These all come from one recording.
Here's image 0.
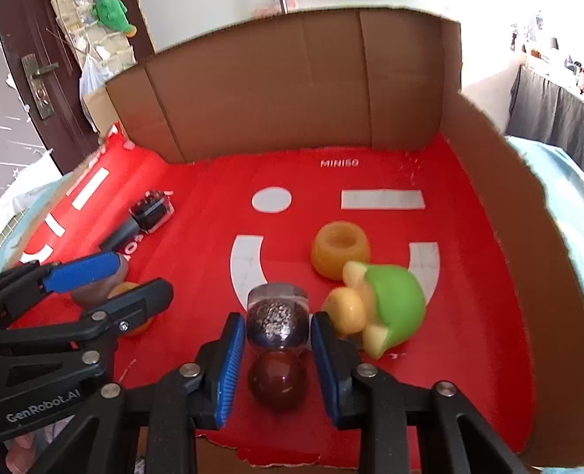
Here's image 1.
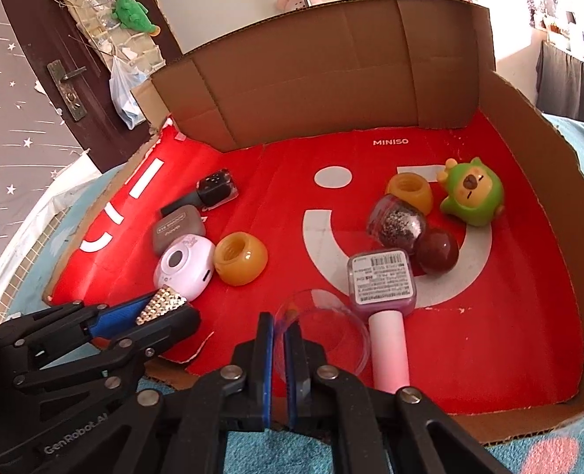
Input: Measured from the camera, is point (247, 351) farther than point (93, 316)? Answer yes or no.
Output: no
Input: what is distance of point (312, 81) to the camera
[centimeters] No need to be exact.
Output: ~23 centimeters
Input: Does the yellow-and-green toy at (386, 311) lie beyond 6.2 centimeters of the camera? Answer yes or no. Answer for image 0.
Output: yes
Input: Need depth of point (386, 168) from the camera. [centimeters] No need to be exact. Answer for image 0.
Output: ~23 centimeters
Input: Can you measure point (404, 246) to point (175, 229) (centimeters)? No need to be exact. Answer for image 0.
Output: ~18 centimeters
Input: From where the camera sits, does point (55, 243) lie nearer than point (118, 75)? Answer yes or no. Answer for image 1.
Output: yes
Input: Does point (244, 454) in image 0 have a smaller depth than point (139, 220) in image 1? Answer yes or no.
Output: yes
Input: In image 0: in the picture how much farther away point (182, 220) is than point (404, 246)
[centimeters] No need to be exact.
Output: ~5 centimeters
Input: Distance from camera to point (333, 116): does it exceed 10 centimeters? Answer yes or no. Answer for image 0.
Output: yes
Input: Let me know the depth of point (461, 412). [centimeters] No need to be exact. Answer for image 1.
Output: ~9 centimeters
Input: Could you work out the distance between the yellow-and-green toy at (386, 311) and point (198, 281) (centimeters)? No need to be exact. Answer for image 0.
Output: ~12 centimeters
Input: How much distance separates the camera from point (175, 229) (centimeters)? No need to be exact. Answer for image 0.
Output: ~21 centimeters
